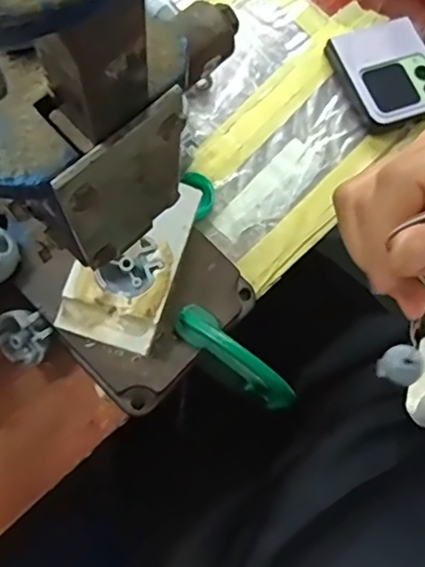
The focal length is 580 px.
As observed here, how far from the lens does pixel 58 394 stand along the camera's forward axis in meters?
0.381

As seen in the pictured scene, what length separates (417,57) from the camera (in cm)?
44.9

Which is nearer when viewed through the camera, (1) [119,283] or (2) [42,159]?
(2) [42,159]

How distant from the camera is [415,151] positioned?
211 millimetres

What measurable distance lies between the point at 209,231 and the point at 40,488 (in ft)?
0.647

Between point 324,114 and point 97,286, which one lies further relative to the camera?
point 324,114

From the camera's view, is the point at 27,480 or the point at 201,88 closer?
the point at 27,480

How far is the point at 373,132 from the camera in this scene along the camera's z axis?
1.457ft

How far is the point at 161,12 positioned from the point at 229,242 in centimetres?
20.1

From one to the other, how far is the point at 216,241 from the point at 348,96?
165mm

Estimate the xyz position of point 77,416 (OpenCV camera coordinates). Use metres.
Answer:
(-0.085, 0.084, 0.379)

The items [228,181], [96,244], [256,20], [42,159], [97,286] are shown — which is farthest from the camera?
[256,20]

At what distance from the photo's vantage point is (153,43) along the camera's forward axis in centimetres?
18.5

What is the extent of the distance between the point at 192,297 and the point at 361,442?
0.175 m

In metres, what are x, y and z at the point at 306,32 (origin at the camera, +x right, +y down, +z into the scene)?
(0.079, -0.210, 0.466)

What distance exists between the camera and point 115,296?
0.347 metres

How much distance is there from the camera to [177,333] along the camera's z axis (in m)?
0.364

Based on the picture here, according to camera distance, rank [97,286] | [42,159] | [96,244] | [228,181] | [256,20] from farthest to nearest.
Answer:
[256,20], [228,181], [97,286], [96,244], [42,159]

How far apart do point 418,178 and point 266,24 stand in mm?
320

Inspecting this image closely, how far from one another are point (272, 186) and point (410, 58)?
0.526ft

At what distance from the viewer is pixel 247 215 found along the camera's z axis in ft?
1.388

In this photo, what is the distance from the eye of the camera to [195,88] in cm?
44.0

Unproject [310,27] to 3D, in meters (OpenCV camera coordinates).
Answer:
(0.083, -0.216, 0.468)
